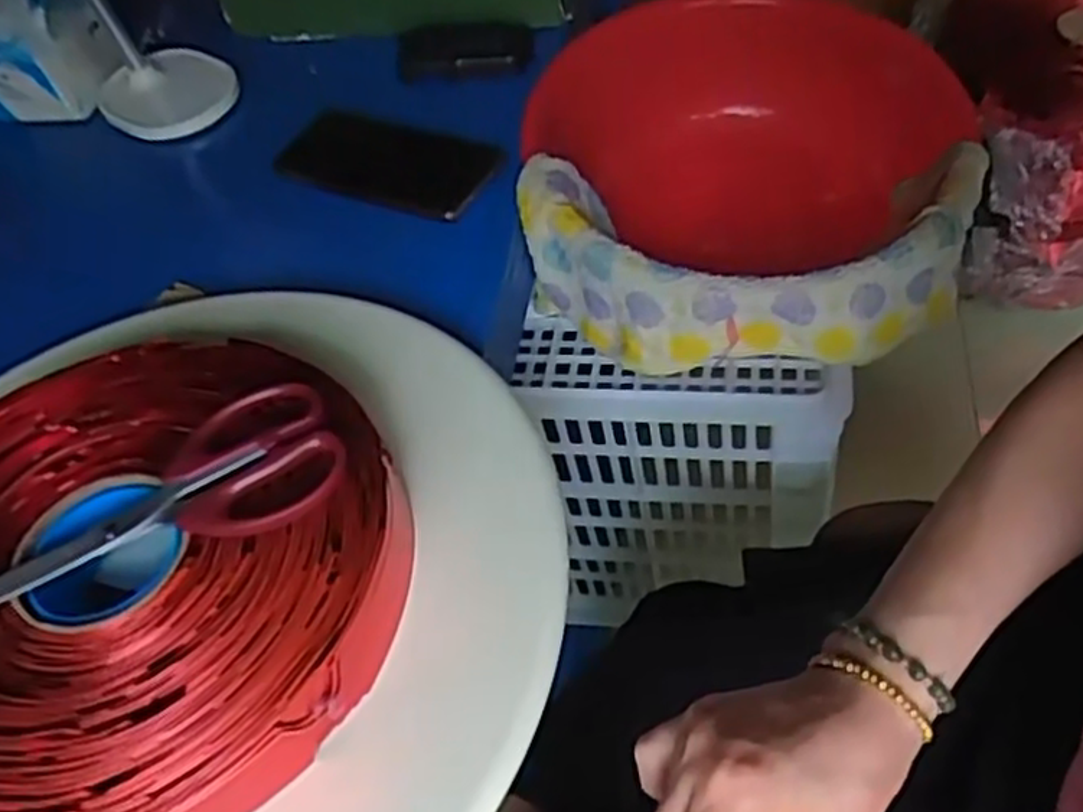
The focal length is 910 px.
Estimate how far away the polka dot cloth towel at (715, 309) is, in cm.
63.9
